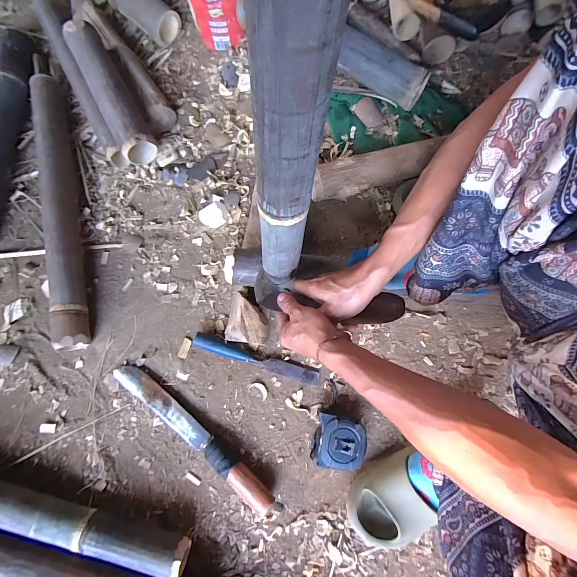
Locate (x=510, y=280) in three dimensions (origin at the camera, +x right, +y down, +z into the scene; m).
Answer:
(0.247, -0.009, 0.336)

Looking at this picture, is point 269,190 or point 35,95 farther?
point 35,95

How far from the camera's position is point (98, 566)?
1.426 ft

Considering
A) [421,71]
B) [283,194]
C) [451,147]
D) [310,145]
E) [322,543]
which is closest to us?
[310,145]

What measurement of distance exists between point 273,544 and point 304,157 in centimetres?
56.8

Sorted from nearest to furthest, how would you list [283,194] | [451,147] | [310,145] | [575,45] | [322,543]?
[575,45]
[310,145]
[283,194]
[451,147]
[322,543]

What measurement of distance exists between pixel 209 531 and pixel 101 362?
34.1 centimetres

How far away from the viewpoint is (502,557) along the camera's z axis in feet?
1.044

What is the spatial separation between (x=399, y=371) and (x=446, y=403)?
0.054 m

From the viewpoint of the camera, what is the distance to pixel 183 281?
0.585 m

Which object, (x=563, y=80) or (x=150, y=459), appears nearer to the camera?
(x=563, y=80)

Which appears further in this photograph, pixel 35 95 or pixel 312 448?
pixel 35 95

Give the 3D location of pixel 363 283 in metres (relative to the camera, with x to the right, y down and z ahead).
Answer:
(0.092, -0.006, 0.368)

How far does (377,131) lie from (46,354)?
2.576 ft

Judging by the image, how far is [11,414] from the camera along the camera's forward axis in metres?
0.542

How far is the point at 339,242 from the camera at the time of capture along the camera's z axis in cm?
59.3

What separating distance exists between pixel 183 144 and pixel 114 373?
1.581 ft

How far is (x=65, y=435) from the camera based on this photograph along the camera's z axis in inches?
20.61

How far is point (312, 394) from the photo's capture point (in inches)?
20.74

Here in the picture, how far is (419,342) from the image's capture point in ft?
1.796

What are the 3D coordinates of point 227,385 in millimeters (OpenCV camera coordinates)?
(-109, 172, 535)

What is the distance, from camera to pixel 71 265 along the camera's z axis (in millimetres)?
549

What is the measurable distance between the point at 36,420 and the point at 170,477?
0.264m
